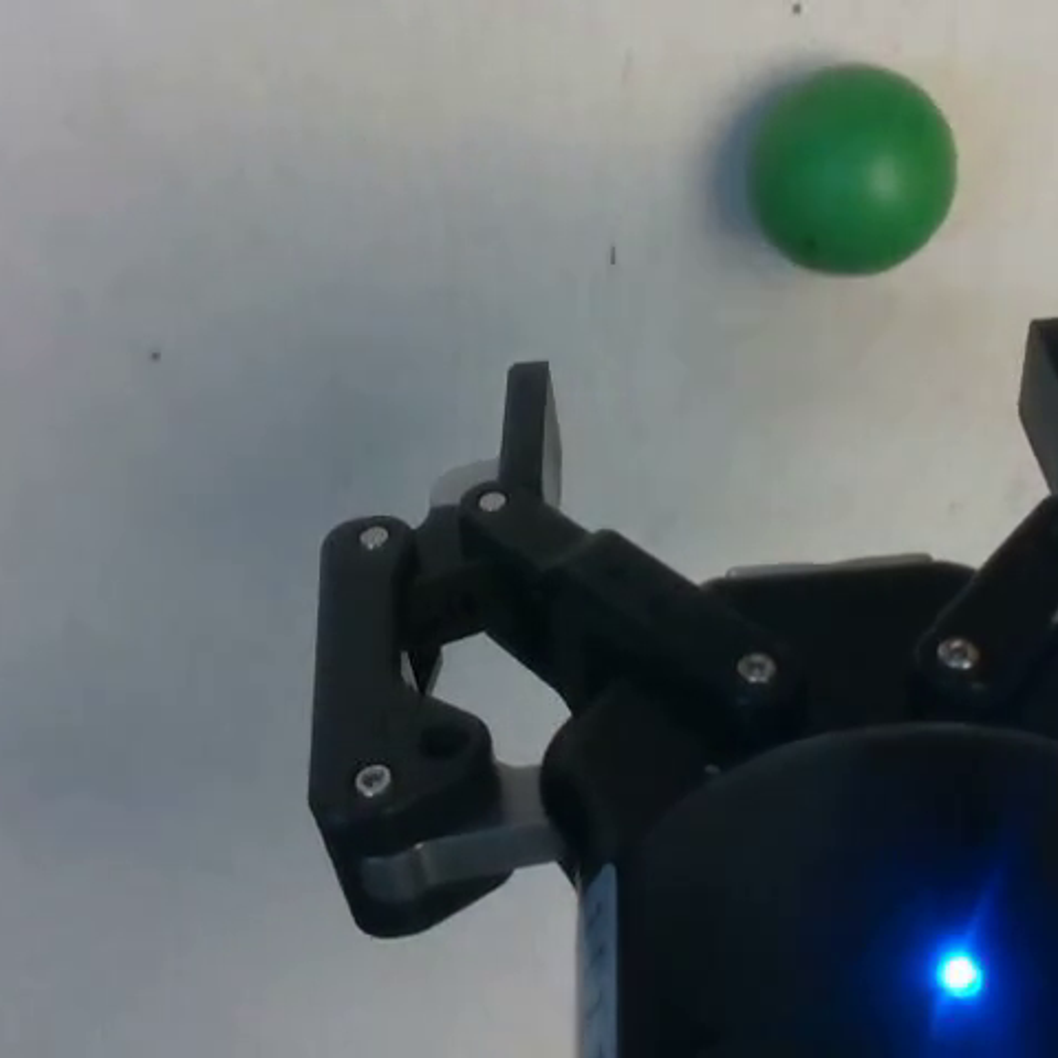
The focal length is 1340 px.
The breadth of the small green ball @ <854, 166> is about 4.3 cm.
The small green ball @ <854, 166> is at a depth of 26.8 cm.
